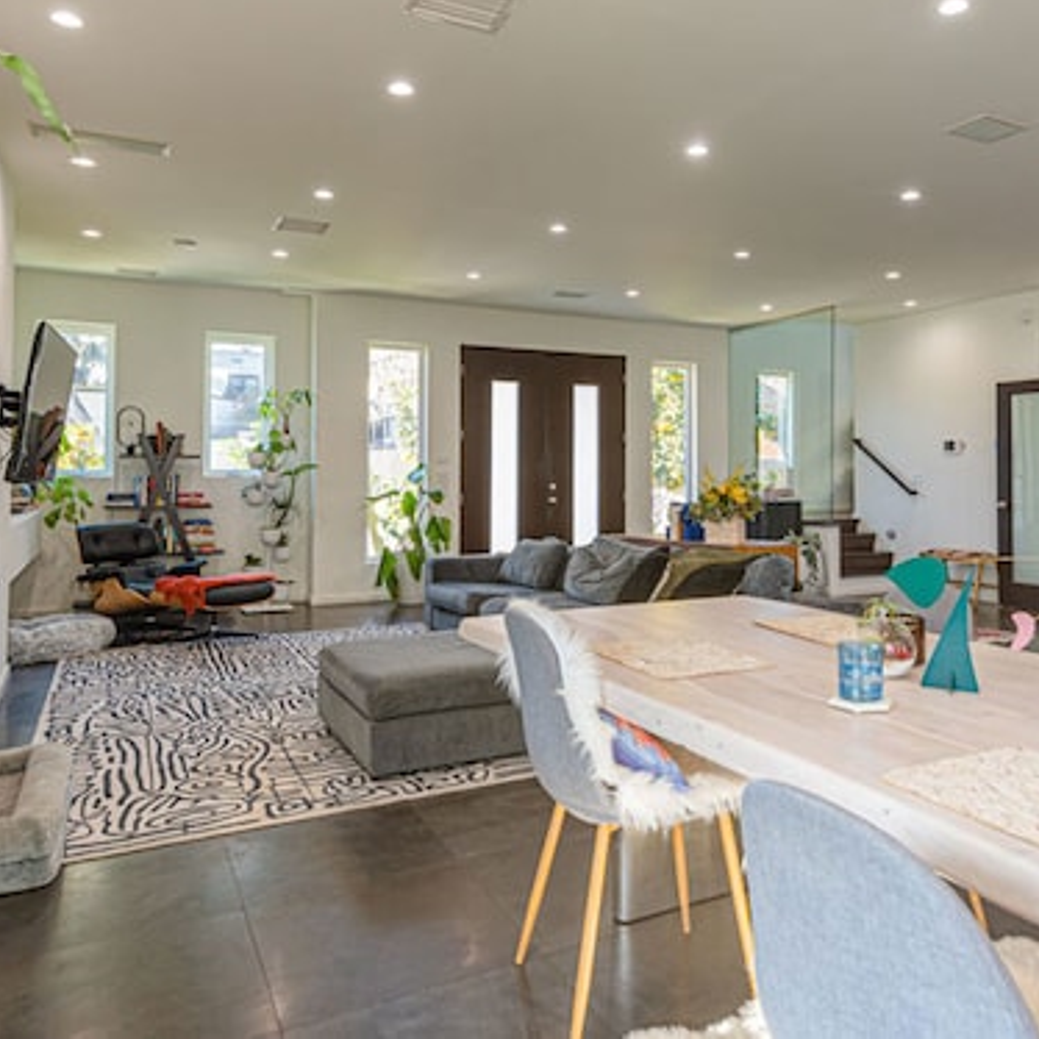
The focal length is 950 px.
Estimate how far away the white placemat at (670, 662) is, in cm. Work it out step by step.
Opposite edges: (604, 660), (760, 660)
True size: about 35.6 cm
Size in pixels = 760 - 604 = 156 px
Depth = focal length * true size / size in pixels = 950 * 35.6 / 156 = 216.8 cm
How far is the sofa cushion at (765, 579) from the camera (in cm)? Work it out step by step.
Opposite edges: (736, 587), (795, 587)
True size: about 28.5 cm
Size in pixels = 795 - 736 = 59 px
Depth = focal length * true size / size in pixels = 950 * 28.5 / 59 = 458.9 cm
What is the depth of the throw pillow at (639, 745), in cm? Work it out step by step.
Opposite edges: (600, 712), (687, 788)
True size: about 25.7 cm
Size in pixels = sqrt((687 - 600)^2 + (788 - 712)^2) = 116 px
Depth = focal length * true size / size in pixels = 950 * 25.7 / 116 = 210.5 cm
